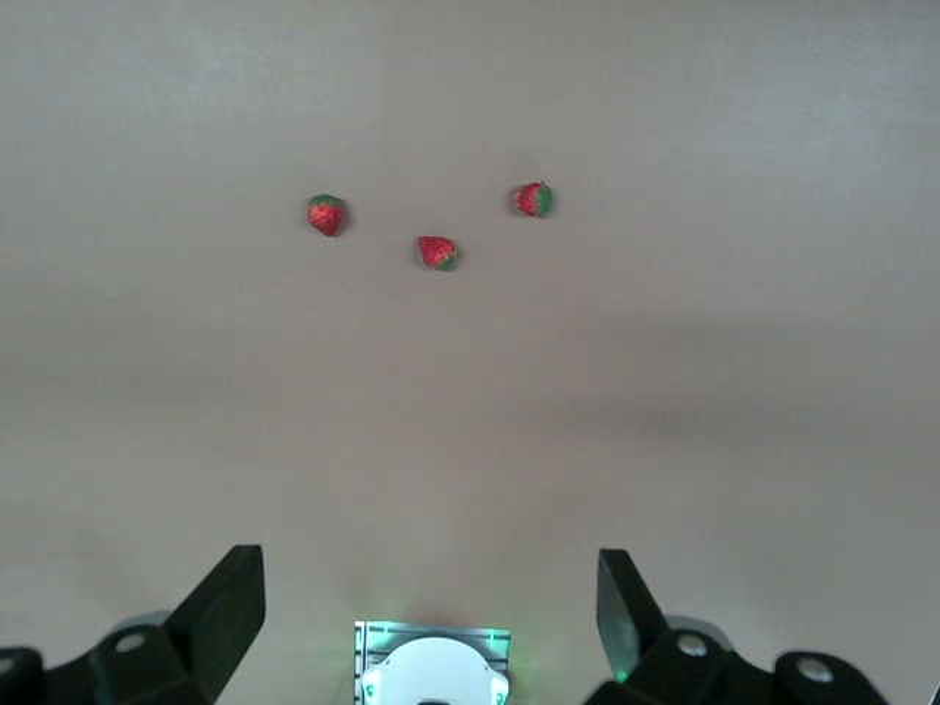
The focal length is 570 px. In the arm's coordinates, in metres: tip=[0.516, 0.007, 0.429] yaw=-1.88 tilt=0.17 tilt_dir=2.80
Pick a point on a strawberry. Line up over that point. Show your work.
Strawberry: pixel (325, 209)
Where the gripper would land: (460, 291)
Error right in the image ~ -0.123 m
Error up in the image ~ 0.083 m
Image right, in the arm's axes = (cos(yaw), sin(yaw)) = (cos(-1.88), sin(-1.88)) = (-0.304, -0.953)
Image up, in the arm's axes = (-sin(yaw), cos(yaw)) = (0.953, -0.304)
Move = error right * image right + error up * image up = -0.123 * (-0.304, -0.953) + 0.083 * (0.953, -0.304) = (0.116, 0.092) m
Target = tip + move = (0.516, 0.007) + (0.116, 0.092) = (0.632, 0.099) m
Length of the move = sqrt(0.116**2 + 0.092**2) = 0.148 m
Lined up to begin with (within 0.02 m)? 0.148 >= 0.02, so no
